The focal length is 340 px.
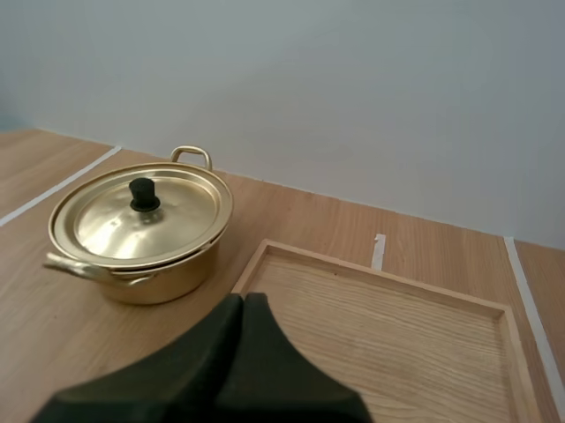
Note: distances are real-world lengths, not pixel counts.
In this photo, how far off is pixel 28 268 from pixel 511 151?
0.55m

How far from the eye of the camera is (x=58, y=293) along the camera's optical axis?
34.0 centimetres

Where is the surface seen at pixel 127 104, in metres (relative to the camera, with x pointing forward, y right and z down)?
(0.526, -0.243, -0.172)

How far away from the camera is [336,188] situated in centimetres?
49.3

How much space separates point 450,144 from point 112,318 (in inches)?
16.29

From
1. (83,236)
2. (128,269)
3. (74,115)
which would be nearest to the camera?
(128,269)

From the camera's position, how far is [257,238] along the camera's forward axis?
424 mm

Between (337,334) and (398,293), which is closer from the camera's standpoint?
(337,334)

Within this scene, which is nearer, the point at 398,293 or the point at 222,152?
the point at 398,293

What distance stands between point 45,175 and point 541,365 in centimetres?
65.1

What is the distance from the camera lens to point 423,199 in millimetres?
460

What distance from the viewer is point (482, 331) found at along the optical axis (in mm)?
321

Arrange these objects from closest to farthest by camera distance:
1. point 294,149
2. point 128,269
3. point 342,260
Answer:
point 128,269 → point 342,260 → point 294,149

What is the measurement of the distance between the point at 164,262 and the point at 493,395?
0.950ft

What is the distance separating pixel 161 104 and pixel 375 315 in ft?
1.37

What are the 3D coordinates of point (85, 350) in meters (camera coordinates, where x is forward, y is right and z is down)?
(0.294, -0.173, 0.118)

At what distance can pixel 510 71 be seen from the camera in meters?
0.35

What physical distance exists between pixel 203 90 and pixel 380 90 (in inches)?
9.32

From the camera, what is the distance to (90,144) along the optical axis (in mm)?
587

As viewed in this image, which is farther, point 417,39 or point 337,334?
point 417,39

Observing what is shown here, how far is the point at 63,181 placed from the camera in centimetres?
49.5

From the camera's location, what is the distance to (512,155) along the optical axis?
39.1 centimetres

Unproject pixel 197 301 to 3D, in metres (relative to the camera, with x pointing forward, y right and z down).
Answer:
(0.343, -0.088, 0.087)
